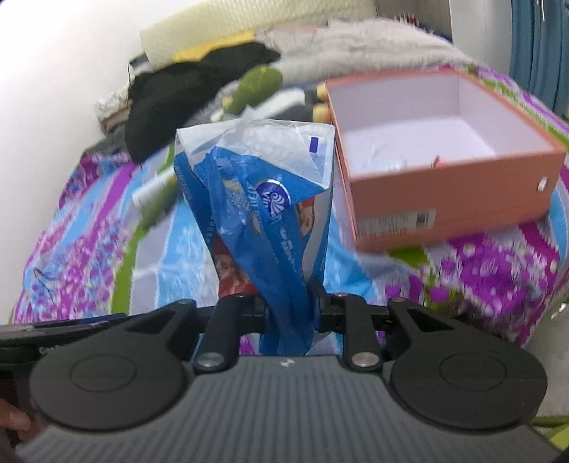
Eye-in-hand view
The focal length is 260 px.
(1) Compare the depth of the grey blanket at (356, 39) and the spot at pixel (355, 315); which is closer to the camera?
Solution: The spot at pixel (355, 315).
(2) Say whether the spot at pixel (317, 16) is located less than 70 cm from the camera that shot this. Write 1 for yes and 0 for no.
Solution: 0
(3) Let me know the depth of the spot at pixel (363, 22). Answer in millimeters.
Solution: 1061 mm.
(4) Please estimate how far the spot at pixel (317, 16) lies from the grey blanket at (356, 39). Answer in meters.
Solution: 0.95 m.
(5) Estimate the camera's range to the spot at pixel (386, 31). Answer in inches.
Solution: 38 in.
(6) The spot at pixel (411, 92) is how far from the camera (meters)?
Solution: 0.47 m.
